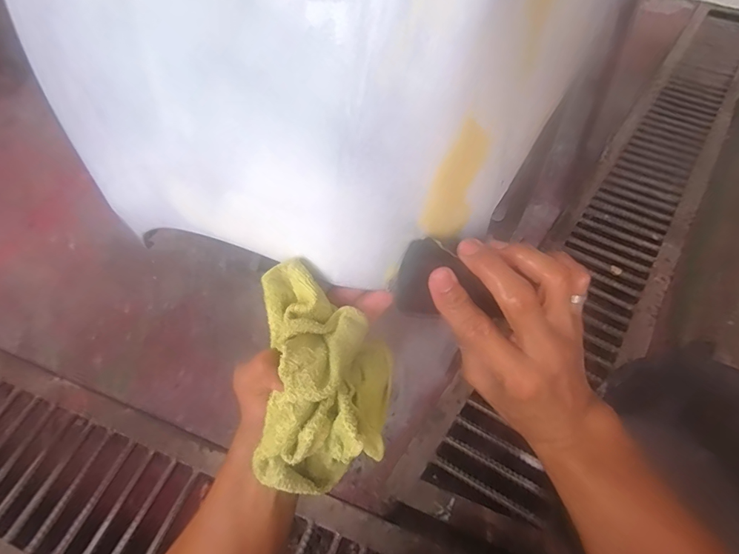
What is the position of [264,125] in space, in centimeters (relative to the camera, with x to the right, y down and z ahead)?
(-6.5, -9.5, 27.6)

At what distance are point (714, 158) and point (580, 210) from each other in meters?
0.596

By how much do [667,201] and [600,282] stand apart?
17.33 inches

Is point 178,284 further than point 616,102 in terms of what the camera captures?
No

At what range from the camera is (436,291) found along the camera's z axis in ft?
0.892

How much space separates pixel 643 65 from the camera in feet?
6.061

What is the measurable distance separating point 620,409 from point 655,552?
18.46 inches

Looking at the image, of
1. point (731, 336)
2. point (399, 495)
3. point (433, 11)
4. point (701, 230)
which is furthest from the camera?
point (701, 230)

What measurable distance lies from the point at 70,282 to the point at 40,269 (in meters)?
0.114

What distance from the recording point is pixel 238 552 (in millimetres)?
316

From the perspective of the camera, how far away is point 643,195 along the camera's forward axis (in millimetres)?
1370

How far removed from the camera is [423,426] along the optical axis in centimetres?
87.5

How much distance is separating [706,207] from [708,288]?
351mm

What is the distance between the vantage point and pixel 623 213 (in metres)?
1.317

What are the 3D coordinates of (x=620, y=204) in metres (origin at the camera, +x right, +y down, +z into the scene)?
(0.759, -0.219, 1.341)

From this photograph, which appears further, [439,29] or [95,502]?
[95,502]

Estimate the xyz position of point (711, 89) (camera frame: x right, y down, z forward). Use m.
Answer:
(1.374, -0.753, 1.775)

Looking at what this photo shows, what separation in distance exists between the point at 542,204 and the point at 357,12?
47.20 inches

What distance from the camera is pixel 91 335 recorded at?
1021mm

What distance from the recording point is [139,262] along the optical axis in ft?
3.749

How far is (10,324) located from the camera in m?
1.053

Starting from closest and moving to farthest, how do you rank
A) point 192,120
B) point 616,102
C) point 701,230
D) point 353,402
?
1. point 353,402
2. point 192,120
3. point 701,230
4. point 616,102

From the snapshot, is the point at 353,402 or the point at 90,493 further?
the point at 90,493
